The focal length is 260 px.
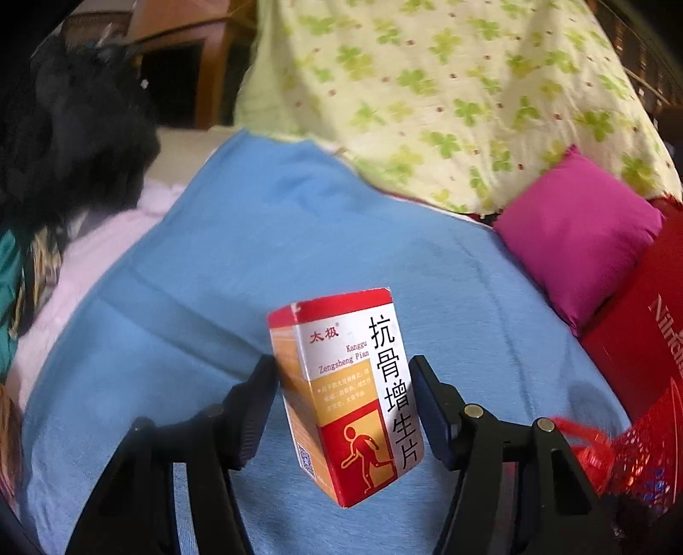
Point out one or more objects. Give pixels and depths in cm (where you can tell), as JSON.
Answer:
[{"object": "blue blanket", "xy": [239, 265], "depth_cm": 29.4}, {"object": "red carton", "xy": [640, 337]}, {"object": "magenta pillow", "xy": [576, 239]}, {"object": "green-flowered quilt", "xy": [448, 94], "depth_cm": 61.0}]

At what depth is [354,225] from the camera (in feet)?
1.401

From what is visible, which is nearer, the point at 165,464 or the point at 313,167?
the point at 165,464

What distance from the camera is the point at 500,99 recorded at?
1.862ft

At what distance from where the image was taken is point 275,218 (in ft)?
1.266

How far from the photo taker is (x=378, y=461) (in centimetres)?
8.6

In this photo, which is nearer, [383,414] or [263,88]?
[383,414]

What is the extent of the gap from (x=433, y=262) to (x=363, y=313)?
32.4 cm

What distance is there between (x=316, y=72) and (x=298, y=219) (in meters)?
0.519

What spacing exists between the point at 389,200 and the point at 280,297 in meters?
0.394

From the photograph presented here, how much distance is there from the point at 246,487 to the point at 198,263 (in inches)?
9.73

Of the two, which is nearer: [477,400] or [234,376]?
[234,376]

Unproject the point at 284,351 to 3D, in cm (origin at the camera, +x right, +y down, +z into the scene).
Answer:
(-2.1, 2.2, 9.5)

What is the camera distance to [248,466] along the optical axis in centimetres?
14.6

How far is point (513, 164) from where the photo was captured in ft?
2.024

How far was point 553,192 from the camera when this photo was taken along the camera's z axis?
40.9cm

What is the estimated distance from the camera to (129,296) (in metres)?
0.217

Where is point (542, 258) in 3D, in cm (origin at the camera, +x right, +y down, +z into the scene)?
(41.0, -6.9, 41.3)
